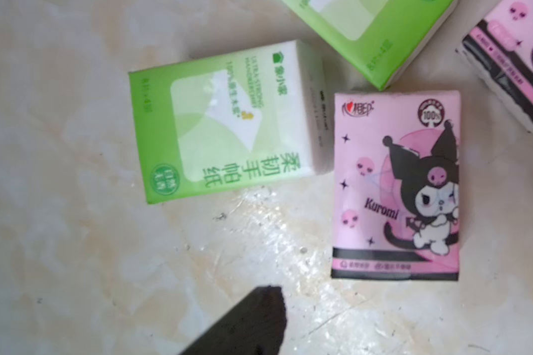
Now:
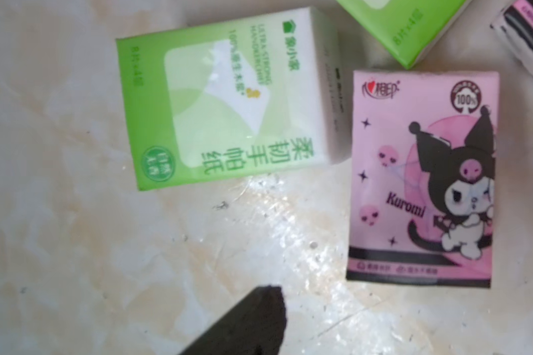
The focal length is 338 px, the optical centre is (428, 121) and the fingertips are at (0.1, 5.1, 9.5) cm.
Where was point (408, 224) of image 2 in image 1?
[384, 225]
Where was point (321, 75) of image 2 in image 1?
[306, 98]
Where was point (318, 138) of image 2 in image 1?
[304, 152]
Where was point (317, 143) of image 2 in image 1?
[303, 157]
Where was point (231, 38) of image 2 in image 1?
[228, 69]
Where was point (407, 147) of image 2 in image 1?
[381, 158]
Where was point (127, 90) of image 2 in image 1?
[138, 116]
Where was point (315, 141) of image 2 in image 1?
[302, 156]
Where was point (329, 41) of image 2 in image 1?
[313, 68]
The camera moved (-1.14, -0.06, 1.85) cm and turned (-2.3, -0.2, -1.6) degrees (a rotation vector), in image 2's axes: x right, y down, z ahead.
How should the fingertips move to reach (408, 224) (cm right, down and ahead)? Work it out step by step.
Same point in image 1: (384, 225)
Lens distortion: small
Corrected for the turn = (384, 225) rotated by (2.3, 0.2, 1.6) degrees = (383, 209)
Parallax in x = 383 - 408 = -25 px
Pixels from centre = 383 - 428 = -45 px
Depth = (focal length × move right - pixels from centre × move ahead) / parallax = (338 × (-1.14) - (-45) × 1.85) / (-25) = (-385.32 - (-83.25)) / (-25) = -302.07 / (-25) = 12.1 cm
Right of the camera ≈ -0.7 cm
Down from the camera ≈ 3.4 cm
Offset = (right, down, depth) - fingertips = (-0.7, 3.4, 12.1) - (0.1, 5.1, 9.5) = (-0.8, -1.7, 2.6) cm
Would the fingertips close on that exact spot? no
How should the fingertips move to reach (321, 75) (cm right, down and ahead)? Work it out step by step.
Same point in image 1: (306, 98)
Lens distortion: small
Corrected for the turn = (306, 98) rotated by (2.3, 0.2, 1.6) degrees = (308, 81)
Parallax in x = 308 - 321 = -13 px
Pixels from centre = 308 - 428 = -120 px
Depth = (focal length × move right - pixels from centre × move ahead) / parallax = (338 × (-1.14) - (-120) × 1.85) / (-13) = (-385.32 - (-222)) / (-13) = -163.32 / (-13) = 12.6 cm
Right of the camera = (x - centre x) × depth / focal length = (321 - 428) × 12.6 / 338 = -4.0 cm
Down from the camera = (y - centre y) × depth / focal length = (75 - 121) × 12.6 / 338 = -1.7 cm
Offset = (right, down, depth) - fingertips = (-4.0, -1.7, 12.6) - (0.1, 5.1, 9.5) = (-4.1, -6.8, 3.1) cm
Would the fingertips close on that exact spot? no
